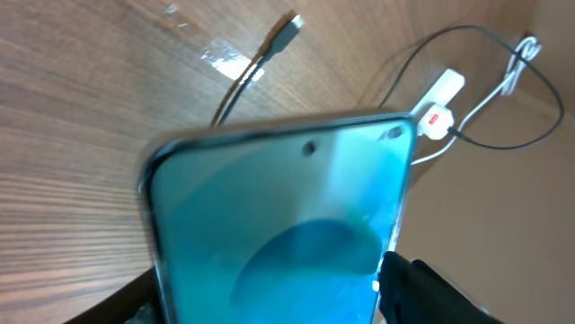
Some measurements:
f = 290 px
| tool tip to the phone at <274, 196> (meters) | 0.033 |
